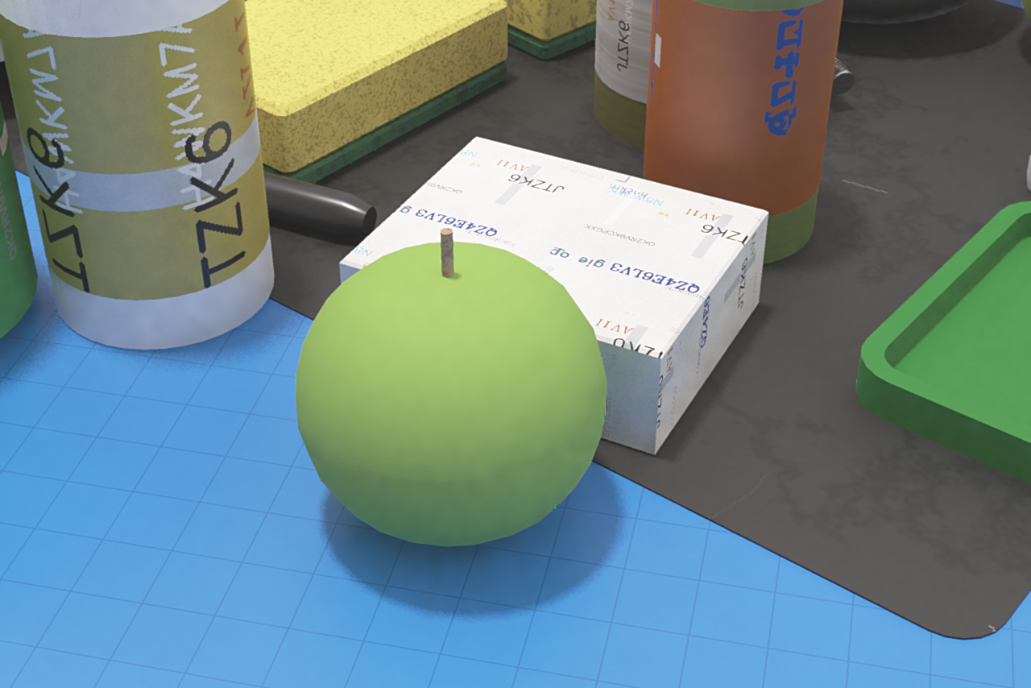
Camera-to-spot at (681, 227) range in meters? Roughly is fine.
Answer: Roughly 0.39 m.
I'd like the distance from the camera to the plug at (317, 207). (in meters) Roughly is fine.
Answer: About 0.43 m from the camera.
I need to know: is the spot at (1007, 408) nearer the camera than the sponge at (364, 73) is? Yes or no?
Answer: yes
